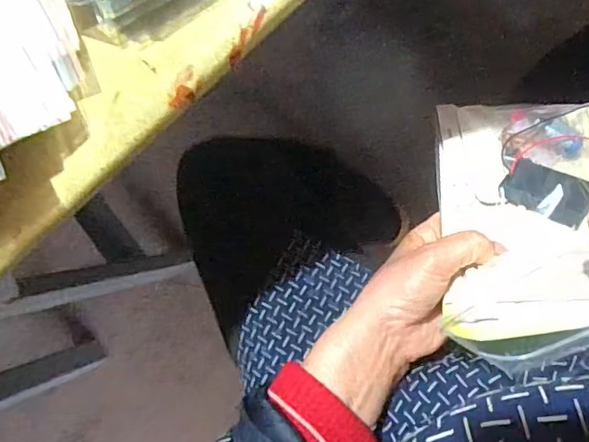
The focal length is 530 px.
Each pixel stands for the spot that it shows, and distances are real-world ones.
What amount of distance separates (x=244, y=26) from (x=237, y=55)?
1.4 centimetres

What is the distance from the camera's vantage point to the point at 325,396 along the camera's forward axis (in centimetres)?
32.1

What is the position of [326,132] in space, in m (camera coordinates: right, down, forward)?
(0.063, -0.167, 0.986)

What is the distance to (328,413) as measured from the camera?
1.039 ft

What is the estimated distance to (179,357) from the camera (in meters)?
1.146

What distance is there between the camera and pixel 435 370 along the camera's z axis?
1.138 ft

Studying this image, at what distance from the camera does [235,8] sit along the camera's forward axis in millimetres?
255

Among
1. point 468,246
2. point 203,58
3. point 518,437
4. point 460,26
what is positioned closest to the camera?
point 518,437

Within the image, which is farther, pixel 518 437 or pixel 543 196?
pixel 543 196

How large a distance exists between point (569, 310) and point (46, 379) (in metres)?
1.063

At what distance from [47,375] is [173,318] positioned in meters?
0.257

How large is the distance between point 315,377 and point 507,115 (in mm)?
252

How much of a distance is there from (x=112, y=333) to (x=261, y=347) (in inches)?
27.87

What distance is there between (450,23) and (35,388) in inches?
41.06

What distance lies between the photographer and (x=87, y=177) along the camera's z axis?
28.3 cm

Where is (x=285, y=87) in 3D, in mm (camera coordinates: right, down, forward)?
(-14, -245, 967)

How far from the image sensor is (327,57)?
95.0cm

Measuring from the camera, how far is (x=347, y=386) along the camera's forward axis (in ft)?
1.069

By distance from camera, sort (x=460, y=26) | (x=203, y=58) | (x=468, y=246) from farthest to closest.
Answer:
(x=460, y=26)
(x=468, y=246)
(x=203, y=58)

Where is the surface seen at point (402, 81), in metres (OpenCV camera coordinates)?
(0.201, -0.259, 0.949)

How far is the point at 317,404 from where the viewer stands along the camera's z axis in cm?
31.9

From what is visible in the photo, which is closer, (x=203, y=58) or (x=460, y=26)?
(x=203, y=58)

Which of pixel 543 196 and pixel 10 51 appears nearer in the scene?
pixel 10 51
